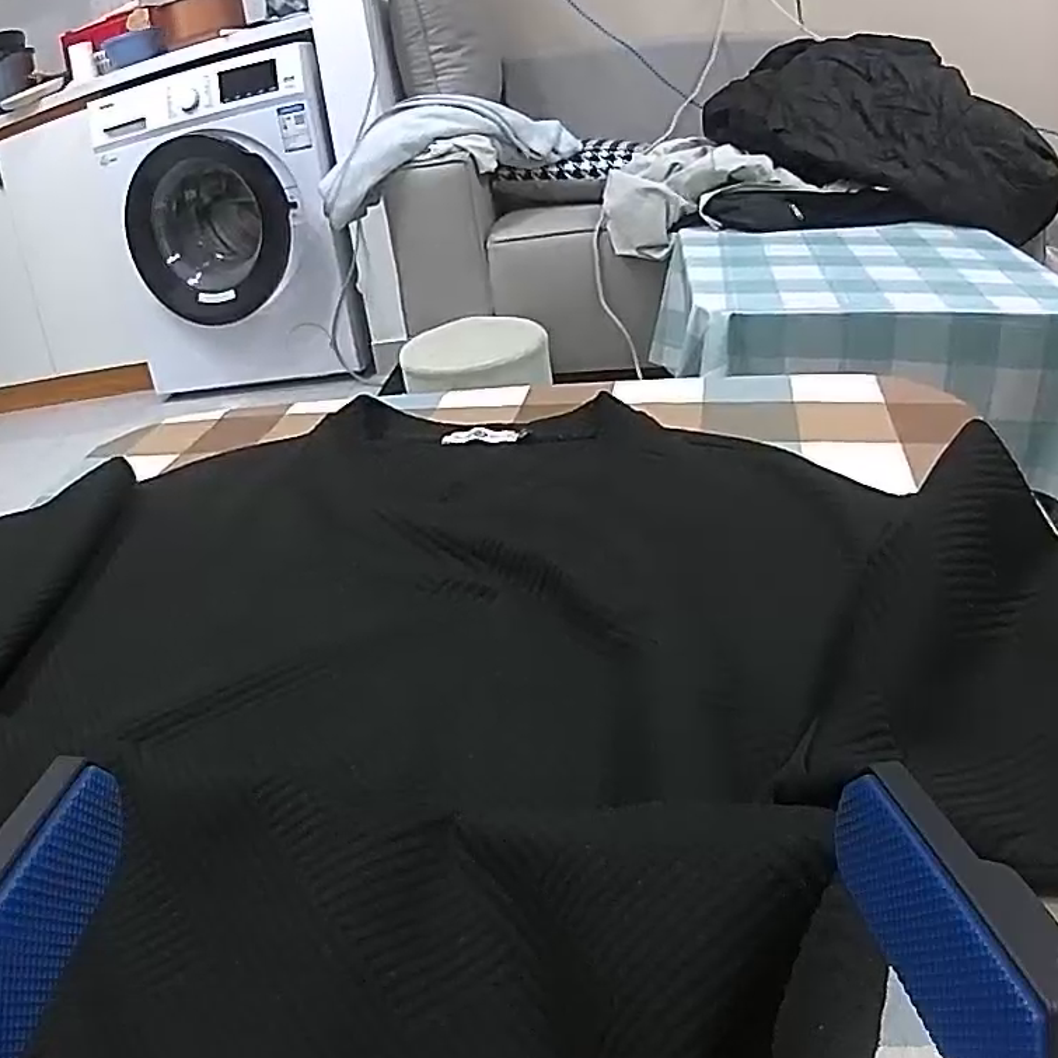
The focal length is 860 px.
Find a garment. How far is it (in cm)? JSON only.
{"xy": [872, 105], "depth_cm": 161.5}
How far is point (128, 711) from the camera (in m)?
0.392
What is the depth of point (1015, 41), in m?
2.108
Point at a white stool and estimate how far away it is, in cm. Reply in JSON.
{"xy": [467, 352], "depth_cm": 170.2}
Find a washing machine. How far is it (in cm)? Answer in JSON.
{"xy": [210, 157], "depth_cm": 194.2}
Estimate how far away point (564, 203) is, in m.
1.893
